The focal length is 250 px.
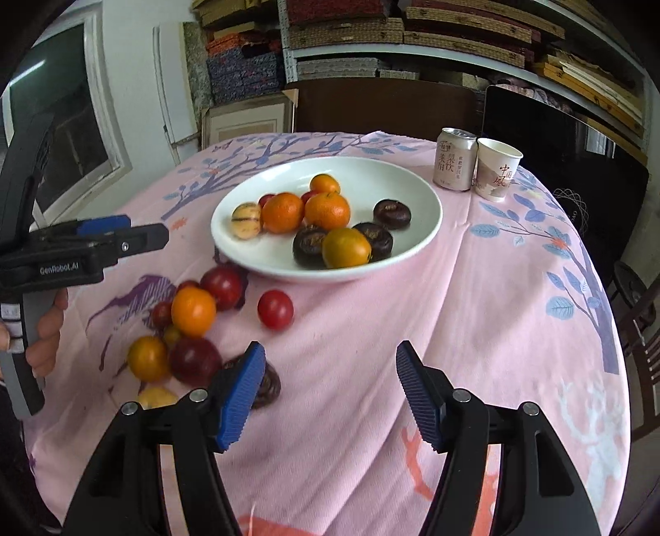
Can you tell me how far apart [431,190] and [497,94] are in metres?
0.863

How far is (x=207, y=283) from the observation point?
7.45 inches

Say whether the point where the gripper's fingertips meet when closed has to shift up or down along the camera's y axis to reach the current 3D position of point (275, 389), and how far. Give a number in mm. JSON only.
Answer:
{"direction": "down", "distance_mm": 32}

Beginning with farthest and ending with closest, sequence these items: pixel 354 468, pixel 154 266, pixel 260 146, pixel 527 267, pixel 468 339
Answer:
pixel 260 146 → pixel 154 266 → pixel 527 267 → pixel 468 339 → pixel 354 468

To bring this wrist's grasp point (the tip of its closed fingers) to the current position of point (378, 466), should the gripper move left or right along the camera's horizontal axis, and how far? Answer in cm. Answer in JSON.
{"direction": "right", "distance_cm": 2.7}

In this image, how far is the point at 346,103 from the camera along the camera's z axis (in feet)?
3.132

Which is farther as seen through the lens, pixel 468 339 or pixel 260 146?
pixel 260 146

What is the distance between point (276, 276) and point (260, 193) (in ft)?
0.607

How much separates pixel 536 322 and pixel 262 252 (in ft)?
0.883

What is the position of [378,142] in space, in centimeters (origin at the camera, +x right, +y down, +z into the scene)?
(10.3, -30.4, 49.0)

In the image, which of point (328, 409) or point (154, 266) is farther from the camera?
point (154, 266)

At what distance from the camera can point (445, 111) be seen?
81.4 centimetres

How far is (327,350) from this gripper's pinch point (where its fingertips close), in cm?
5.4

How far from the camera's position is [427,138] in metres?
0.930

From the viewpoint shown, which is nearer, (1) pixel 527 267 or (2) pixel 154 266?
(1) pixel 527 267

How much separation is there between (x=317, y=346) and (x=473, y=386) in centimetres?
11.8

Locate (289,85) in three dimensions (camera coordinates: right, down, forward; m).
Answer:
(-0.210, -0.969, 0.970)

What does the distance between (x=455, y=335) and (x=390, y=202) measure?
6.20 inches

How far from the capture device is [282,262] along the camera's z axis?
0.237 meters

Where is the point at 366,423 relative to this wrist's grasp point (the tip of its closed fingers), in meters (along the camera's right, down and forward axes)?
(0.021, 0.052, 0.011)

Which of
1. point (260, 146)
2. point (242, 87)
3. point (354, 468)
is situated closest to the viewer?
point (354, 468)

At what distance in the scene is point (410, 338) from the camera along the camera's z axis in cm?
18.0

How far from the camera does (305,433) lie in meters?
0.139

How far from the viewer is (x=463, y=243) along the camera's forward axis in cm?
24.9

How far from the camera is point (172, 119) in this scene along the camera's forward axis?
102.9 cm

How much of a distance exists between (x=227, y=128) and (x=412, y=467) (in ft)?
5.089

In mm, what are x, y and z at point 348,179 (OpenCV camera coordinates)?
(24, -146, 343)
